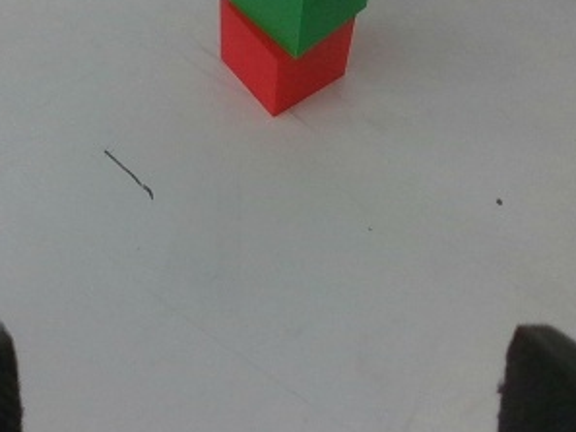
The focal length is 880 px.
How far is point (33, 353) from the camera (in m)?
0.409
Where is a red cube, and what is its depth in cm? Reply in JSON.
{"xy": [280, 78], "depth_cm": 44.6}
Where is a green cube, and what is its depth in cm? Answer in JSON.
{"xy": [301, 2], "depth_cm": 39.5}
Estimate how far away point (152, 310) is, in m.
0.420
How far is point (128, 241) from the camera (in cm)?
43.8
